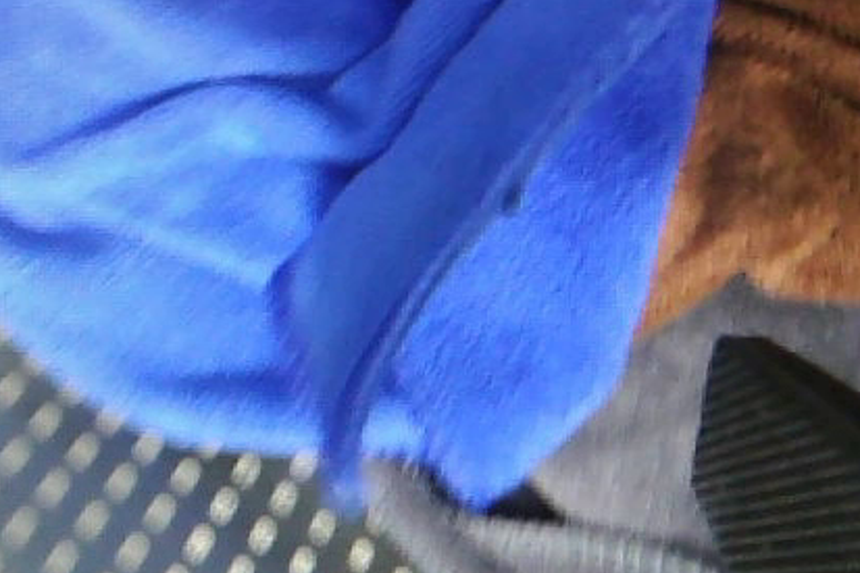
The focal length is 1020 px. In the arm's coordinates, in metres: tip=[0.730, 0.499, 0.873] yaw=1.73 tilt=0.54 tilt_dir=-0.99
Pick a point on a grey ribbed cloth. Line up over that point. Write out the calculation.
Grey ribbed cloth: at (584, 569)
Where the gripper would land: (317, 402)
Error right in the picture ≈ 0.031 m
Error up in the picture ≈ -0.078 m
Picture right, in the arm's axes = (cos(yaw), sin(yaw)) = (cos(1.73), sin(1.73)) = (-0.159, 0.987)
Picture up, in the arm's axes = (-sin(yaw), cos(yaw)) = (-0.987, -0.159)
Move = error right × picture right + error up × picture up = 0.031 × (-0.159, 0.987) + (-0.078) × (-0.987, -0.159) = (0.072, 0.043) m
Target = tip + move = (0.730, 0.499) + (0.072, 0.043) = (0.802, 0.542) m
Length of the move = √(0.072² + 0.043²) = 0.084 m
Lined up before the move (within 0.02 m)? 0.084 ≥ 0.02, so no
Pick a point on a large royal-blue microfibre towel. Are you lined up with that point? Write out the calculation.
Large royal-blue microfibre towel: at (169, 7)
Where the gripper would land: (317, 402)
Error right in the picture ≈ -0.057 m
Error up in the picture ≈ 0.015 m
Picture right, in the arm's axes = (cos(yaw), sin(yaw)) = (cos(1.73), sin(1.73)) = (-0.159, 0.987)
Picture up, in the arm's axes = (-sin(yaw), cos(yaw)) = (-0.987, -0.159)
Move = error right × picture right + error up × picture up = -0.057 × (-0.159, 0.987) + 0.015 × (-0.987, -0.159) = (-0.006, -0.059) m
Target = tip + move = (0.730, 0.499) + (-0.006, -0.059) = (0.724, 0.440) m
Length of the move = √((-0.006)² + (-0.059)²) = 0.059 m
Lined up (within 0.02 m)? 0.059 ≥ 0.02, so no
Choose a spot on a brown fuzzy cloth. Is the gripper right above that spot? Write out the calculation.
Brown fuzzy cloth: at (833, 109)
Where the gripper would land: (317, 402)
Error right in the picture ≈ 0.046 m
Error up in the picture ≈ 0.011 m
Picture right, in the arm's axes = (cos(yaw), sin(yaw)) = (cos(1.73), sin(1.73)) = (-0.159, 0.987)
Picture up, in the arm's axes = (-sin(yaw), cos(yaw)) = (-0.987, -0.159)
Move = error right × picture right + error up × picture up = 0.046 × (-0.159, 0.987) + 0.011 × (-0.987, -0.159) = (-0.018, 0.044) m
Target = tip + move = (0.730, 0.499) + (-0.018, 0.044) = (0.712, 0.543) m
Length of the move = √((-0.018)² + 0.044²) = 0.048 m
Lined up (within 0.02 m)? 0.048 ≥ 0.02, so no
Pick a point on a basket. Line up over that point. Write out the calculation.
Basket: at (63, 524)
Where the gripper would land: (317, 402)
Error right in the picture ≈ -0.062 m
Error up in the picture ≈ -0.082 m
Picture right, in the arm's axes = (cos(yaw), sin(yaw)) = (cos(1.73), sin(1.73)) = (-0.159, 0.987)
Picture up, in the arm's axes = (-sin(yaw), cos(yaw)) = (-0.987, -0.159)
Move = error right × picture right + error up × picture up = -0.062 × (-0.159, 0.987) + (-0.082) × (-0.987, -0.159) = (0.091, -0.048) m
Target = tip + move = (0.730, 0.499) + (0.091, -0.048) = (0.821, 0.451) m
Length of the move = √(0.091² + (-0.048)²) = 0.103 m
Lined up before the move (within 0.02 m)? 0.103 ≥ 0.02, so no
